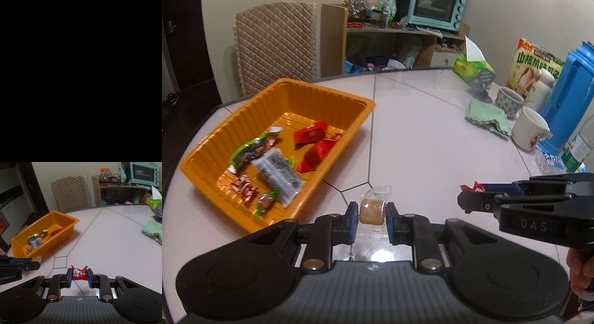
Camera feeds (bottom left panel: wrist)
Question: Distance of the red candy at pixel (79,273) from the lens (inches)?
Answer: 5.2 inches.

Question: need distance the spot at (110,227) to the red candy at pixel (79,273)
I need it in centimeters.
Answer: 30.1 centimeters.

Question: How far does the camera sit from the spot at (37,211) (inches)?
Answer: 115.2 inches.

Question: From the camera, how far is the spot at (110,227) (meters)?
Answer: 0.380 meters.

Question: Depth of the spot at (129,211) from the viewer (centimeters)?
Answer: 45.8 centimeters.

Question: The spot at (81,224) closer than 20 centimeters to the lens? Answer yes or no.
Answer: No.

